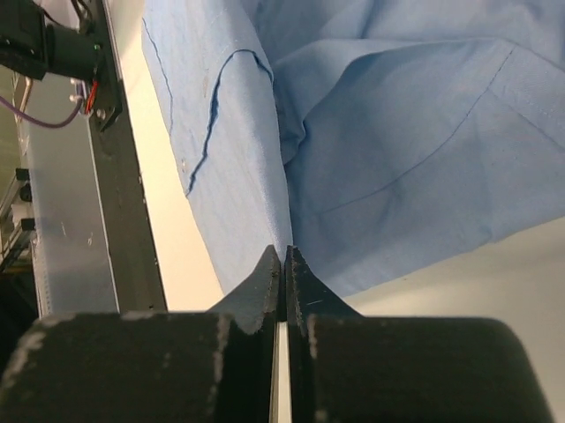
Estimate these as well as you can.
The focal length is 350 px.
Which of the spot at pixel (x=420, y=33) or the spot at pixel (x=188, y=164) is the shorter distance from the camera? The spot at pixel (x=420, y=33)
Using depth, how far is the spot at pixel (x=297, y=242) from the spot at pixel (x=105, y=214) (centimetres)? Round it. About 37 cm
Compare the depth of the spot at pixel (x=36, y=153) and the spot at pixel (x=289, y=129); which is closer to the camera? The spot at pixel (x=289, y=129)
